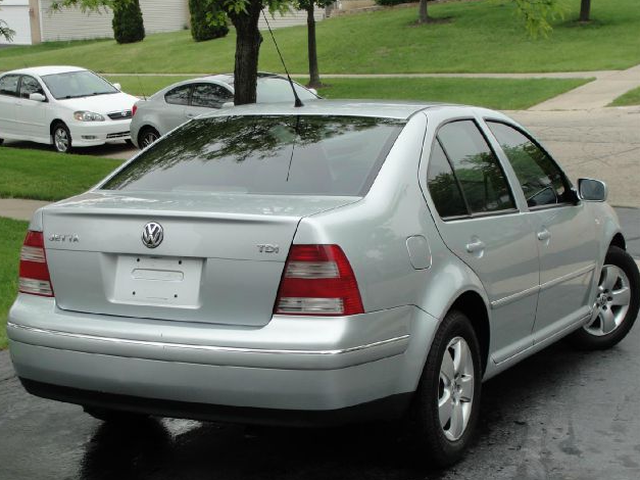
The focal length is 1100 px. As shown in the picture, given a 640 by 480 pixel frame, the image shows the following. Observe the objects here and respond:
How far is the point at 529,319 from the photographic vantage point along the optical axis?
5.60 meters

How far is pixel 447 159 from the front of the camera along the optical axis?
5228 mm

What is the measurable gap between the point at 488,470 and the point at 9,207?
9.46m

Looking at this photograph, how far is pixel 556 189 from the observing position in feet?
20.3

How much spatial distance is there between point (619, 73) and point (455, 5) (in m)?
16.6

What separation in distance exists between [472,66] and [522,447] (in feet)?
86.8

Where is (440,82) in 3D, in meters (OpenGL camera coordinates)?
(3.02, 3.95, -27.46)

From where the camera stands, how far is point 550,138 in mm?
18071

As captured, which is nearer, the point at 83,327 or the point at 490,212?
the point at 83,327

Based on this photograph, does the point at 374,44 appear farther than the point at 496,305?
Yes

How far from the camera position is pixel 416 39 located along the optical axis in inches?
1421

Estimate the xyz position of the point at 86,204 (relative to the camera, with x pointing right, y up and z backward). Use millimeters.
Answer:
(-1008, 152, -4724)

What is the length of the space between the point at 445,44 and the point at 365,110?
3014cm

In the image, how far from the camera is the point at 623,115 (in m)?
20.3

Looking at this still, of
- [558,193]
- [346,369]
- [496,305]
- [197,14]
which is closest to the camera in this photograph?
[346,369]

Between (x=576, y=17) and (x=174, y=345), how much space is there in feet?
114

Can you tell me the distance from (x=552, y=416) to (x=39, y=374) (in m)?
2.59

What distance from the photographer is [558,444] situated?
16.9 feet

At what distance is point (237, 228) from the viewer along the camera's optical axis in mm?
4300

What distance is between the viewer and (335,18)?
45345mm

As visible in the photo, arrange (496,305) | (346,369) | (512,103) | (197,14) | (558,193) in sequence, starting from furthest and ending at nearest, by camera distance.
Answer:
(197,14) → (512,103) → (558,193) → (496,305) → (346,369)

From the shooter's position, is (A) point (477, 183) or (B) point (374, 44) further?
(B) point (374, 44)

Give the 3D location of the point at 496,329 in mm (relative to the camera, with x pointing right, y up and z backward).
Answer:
(845, -427, -5248)
